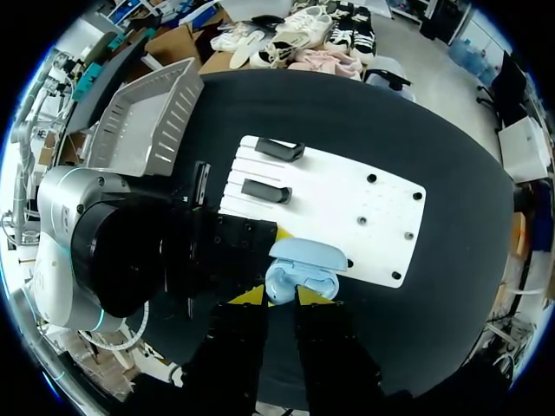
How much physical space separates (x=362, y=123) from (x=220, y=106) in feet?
0.82

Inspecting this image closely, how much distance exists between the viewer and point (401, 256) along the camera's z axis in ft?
0.73

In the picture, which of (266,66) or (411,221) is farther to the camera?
(266,66)

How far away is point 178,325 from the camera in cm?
28.8

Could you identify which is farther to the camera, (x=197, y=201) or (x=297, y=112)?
(x=297, y=112)

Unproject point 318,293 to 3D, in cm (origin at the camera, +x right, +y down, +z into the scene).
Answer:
(2.2, 4.5, 10.1)

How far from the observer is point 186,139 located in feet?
0.95

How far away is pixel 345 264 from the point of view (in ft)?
0.33

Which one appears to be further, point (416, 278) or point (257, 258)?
point (416, 278)

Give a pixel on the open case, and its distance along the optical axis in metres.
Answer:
(303, 271), 0.102 metres

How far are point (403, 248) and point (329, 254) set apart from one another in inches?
7.63

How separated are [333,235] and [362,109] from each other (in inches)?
8.30

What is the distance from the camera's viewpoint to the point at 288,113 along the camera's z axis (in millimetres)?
260

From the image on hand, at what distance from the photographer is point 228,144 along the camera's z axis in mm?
275

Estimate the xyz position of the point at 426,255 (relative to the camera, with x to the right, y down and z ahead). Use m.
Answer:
(0.231, 0.060, 0.221)

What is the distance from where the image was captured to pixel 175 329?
29.0cm

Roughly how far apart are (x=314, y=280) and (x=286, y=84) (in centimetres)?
31.7

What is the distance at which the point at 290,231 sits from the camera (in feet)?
0.81
